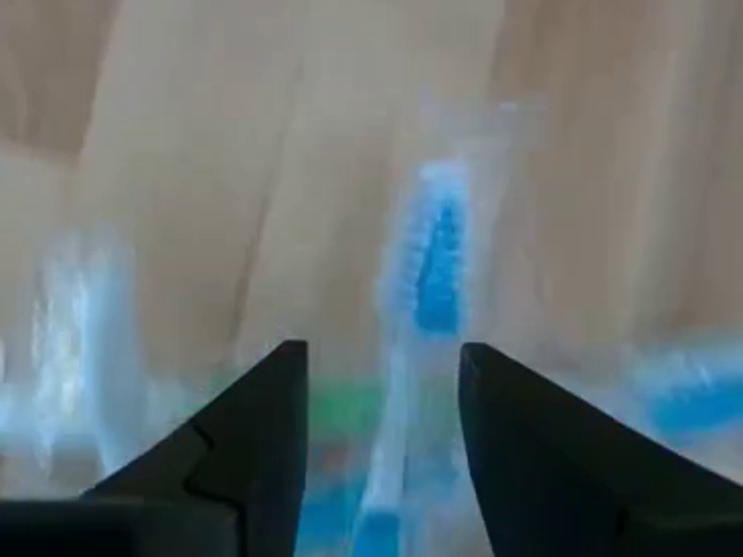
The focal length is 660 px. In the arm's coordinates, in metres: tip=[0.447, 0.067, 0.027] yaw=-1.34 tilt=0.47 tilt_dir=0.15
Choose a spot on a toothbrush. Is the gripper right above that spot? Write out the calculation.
Toothbrush: at (424, 270)
Going straight down, the gripper lands at: (364, 356)
Error right in the picture ~ 0.014 m
Error up in the picture ~ 0.018 m
Picture right, in the arm's axes = (cos(yaw), sin(yaw)) = (cos(-1.34), sin(-1.34)) = (0.229, -0.973)
Picture up, in the arm's axes = (-sin(yaw), cos(yaw)) = (0.973, 0.229)
Move = error right * picture right + error up * picture up = 0.014 * (0.229, -0.973) + 0.018 * (0.973, 0.229) = (0.021, -0.010) m
Target = tip + move = (0.447, 0.067) + (0.021, -0.010) = (0.468, 0.057) m
Distance to move = sqrt(0.021**2 + (-0.010)**2) = 0.023 m
Lined up (within 0.02 m)? 0.023 >= 0.02, so no
